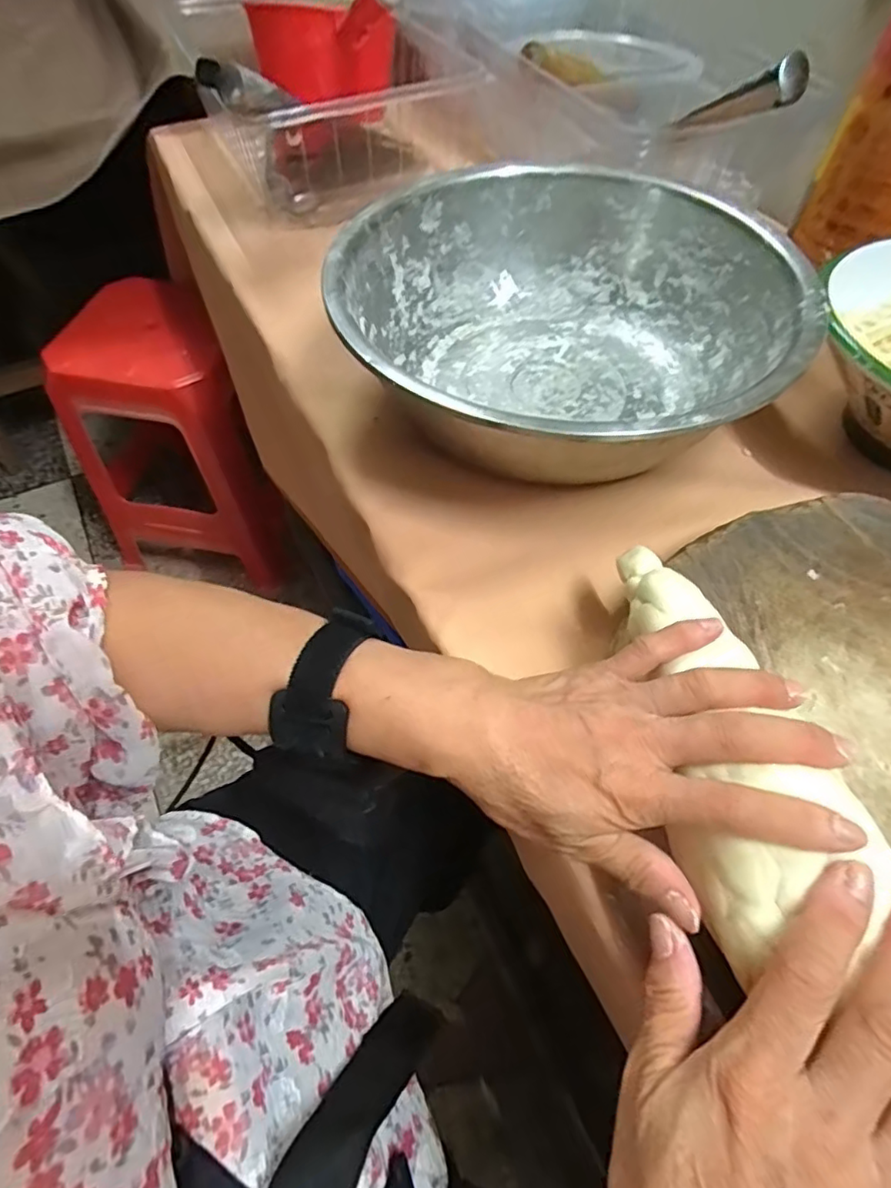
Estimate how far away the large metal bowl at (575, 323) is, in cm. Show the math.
Opposite edges: (327, 317), (829, 317)
Real size ≈ 38.9 cm
Apparent size = 829 − 327 = 502 px
Focal length ≈ 580 px
Distance from the camera = focal length × real size ÷ apparent size = 580 × 38.9 ÷ 502 = 44.9 cm
